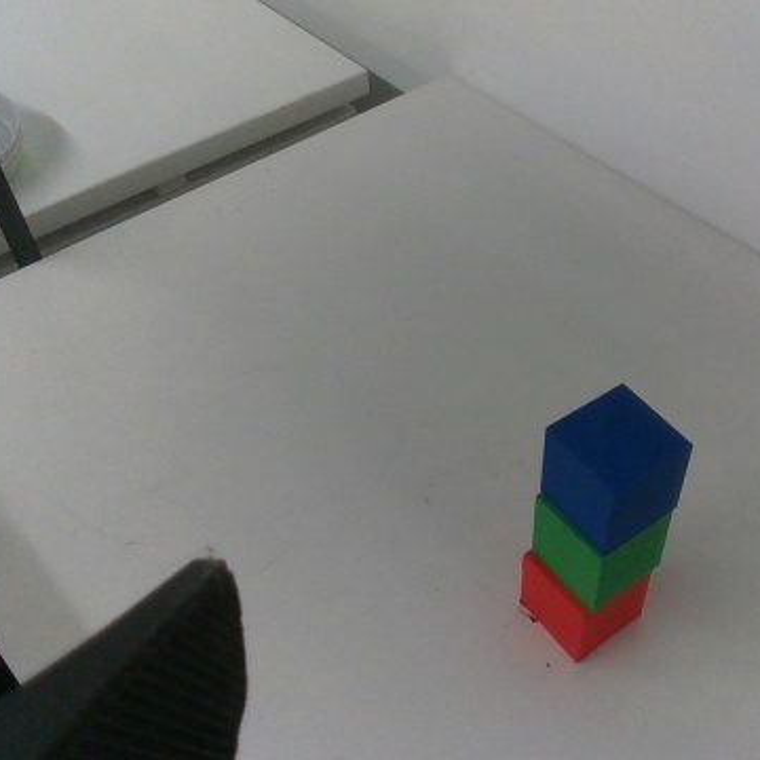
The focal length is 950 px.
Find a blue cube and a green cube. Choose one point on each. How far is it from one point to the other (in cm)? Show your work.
Blue cube: at (617, 454), depth ≈ 43.2 cm
Green cube: at (594, 573), depth ≈ 46.8 cm
Difference in the image plane ≈ 6.1 cm
Depth difference = 46.8 - 43.2 = 3.6 cm
Distance = √(difference in the image plane² + depth difference²) = √(6.1² + 3.6²) = 7.1 cm
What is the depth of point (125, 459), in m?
0.623
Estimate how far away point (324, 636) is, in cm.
54.1
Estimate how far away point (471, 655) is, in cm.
53.4
